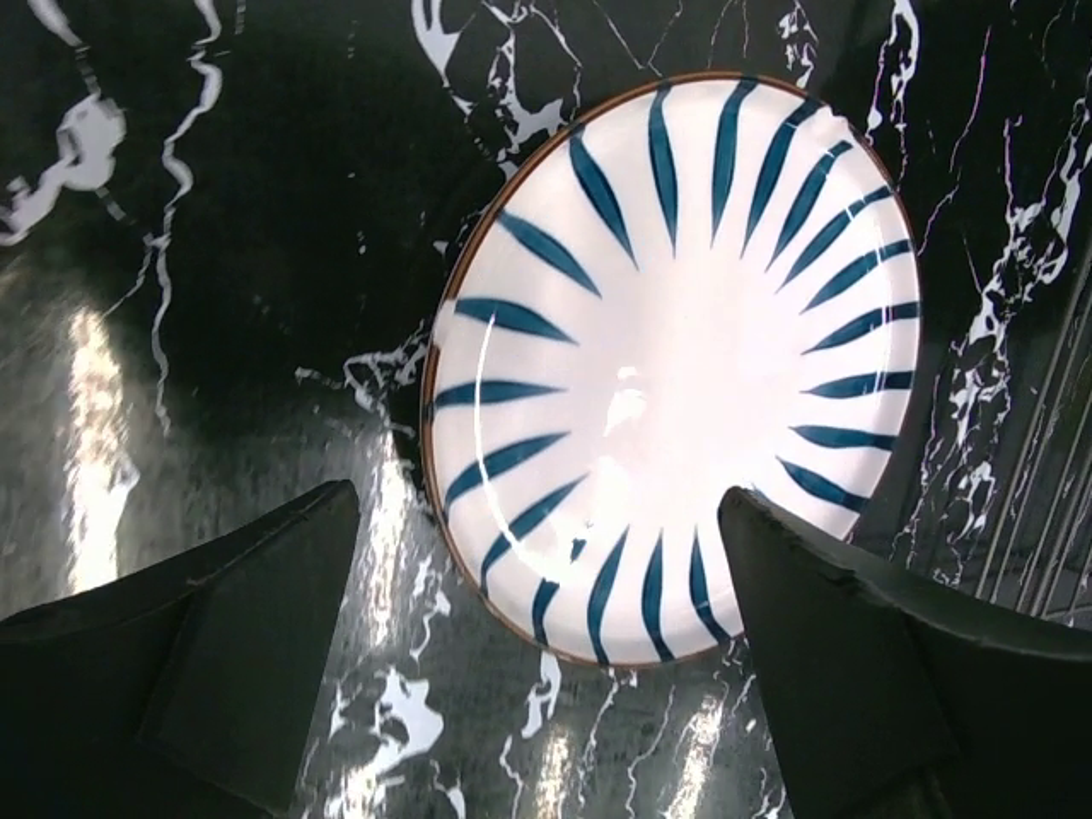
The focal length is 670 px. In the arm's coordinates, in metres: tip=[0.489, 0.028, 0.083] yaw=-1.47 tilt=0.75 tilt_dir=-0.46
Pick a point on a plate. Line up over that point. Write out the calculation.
Plate: at (676, 319)
Spot straight below the gripper: (462, 440)
Gap right in the image ~ 0.079 m
Gap up in the image ~ 0.031 m
Image right, in the arm's axes = (cos(yaw), sin(yaw)) = (cos(-1.47), sin(-1.47)) = (0.101, -0.995)
Image up, in the arm's axes = (-sin(yaw), cos(yaw)) = (0.995, 0.101)
Move = gap right * image right + gap up * image up = 0.079 * (0.101, -0.995) + 0.031 * (0.995, 0.101) = (0.039, -0.075) m
Target = tip + move = (0.489, 0.028) + (0.039, -0.075) = (0.528, -0.047) m
Distance to move = sqrt(0.039**2 + (-0.075)**2) = 0.085 m
Lined up before moving (within 0.02 m)? 0.085 >= 0.02, so no
